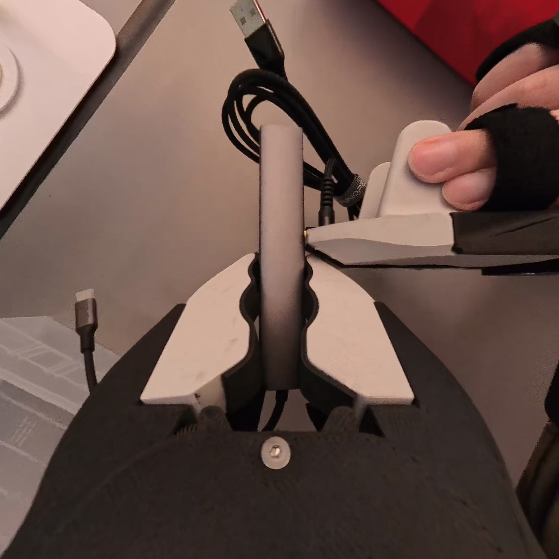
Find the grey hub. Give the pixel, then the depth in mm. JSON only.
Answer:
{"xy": [280, 234], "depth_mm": 111}

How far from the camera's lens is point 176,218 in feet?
0.807

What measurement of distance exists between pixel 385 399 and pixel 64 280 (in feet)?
0.922

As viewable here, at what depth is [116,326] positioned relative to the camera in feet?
0.785

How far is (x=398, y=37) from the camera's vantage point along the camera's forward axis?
0.271 meters

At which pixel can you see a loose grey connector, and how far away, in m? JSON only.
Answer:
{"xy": [85, 313], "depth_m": 0.144}

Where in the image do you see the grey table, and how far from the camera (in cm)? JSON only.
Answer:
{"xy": [144, 185], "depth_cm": 24.3}

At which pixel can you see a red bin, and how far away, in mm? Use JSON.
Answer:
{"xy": [456, 10], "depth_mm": 228}

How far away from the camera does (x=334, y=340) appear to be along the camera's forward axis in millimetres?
79

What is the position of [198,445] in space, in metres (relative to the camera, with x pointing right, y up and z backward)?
(-0.016, -0.033, -0.052)

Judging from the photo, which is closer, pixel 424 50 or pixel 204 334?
pixel 204 334

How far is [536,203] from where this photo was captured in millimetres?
86

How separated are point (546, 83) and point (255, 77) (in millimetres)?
118

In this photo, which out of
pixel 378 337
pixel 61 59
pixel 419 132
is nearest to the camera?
pixel 378 337

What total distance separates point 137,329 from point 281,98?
22.4 centimetres

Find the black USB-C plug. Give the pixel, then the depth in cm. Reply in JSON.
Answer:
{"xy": [325, 201], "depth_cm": 12.3}

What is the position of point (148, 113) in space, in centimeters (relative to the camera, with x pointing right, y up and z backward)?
(-12.5, 15.9, -24.4)

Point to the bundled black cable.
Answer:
(269, 116)

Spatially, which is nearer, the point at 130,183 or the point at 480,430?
the point at 480,430

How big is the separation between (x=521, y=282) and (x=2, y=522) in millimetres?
556

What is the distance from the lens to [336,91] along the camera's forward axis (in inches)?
10.39

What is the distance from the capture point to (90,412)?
0.203ft

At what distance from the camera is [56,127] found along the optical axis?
231mm
